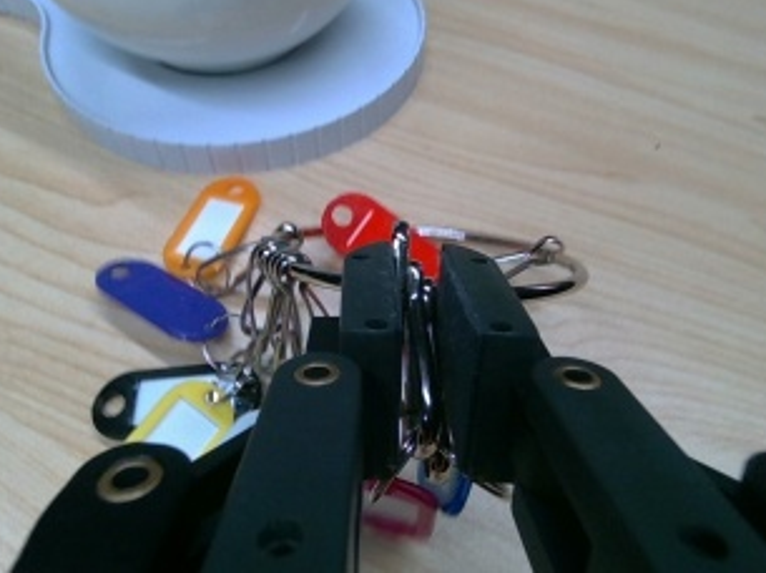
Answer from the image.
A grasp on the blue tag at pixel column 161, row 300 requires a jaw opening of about 0.6 inches.
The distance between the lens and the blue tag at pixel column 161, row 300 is 6.6 inches.
